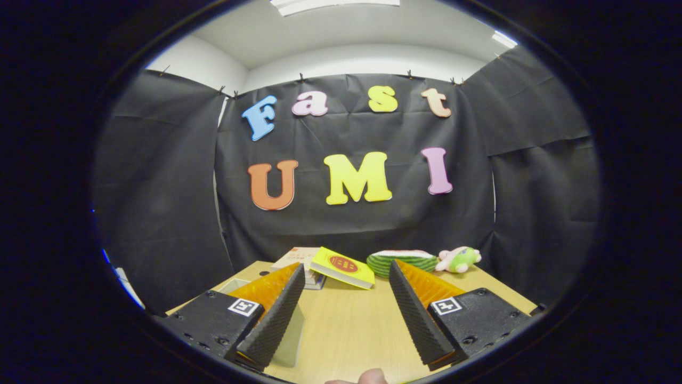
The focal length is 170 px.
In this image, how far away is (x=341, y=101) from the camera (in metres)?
0.895

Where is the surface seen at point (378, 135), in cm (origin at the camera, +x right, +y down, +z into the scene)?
(17.8, -36.7, 88.0)

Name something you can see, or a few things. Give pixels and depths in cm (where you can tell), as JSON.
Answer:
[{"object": "yellow book", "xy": [343, 268], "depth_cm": 61.4}, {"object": "pale whitish panel", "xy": [292, 337]}, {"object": "light wooden table", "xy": [351, 330]}, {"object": "watermelon-shaped cushion", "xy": [407, 260]}]

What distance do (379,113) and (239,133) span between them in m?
0.897

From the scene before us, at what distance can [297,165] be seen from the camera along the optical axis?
0.896m

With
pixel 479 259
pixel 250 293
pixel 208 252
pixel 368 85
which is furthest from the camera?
pixel 368 85

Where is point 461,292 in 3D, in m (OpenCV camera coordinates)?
(0.075, 0.074, 0.073)

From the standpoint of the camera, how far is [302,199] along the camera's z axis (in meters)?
0.890

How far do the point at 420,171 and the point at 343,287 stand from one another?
2.472ft

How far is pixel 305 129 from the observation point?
897 mm

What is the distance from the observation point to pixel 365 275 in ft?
2.000

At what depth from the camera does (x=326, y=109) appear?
889mm

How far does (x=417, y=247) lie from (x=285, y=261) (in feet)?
2.252

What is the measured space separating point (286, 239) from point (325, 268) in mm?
408

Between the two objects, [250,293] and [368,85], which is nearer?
[250,293]

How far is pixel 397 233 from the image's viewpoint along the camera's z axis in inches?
33.81

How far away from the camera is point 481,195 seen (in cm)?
80.9

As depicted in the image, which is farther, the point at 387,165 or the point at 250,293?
the point at 387,165
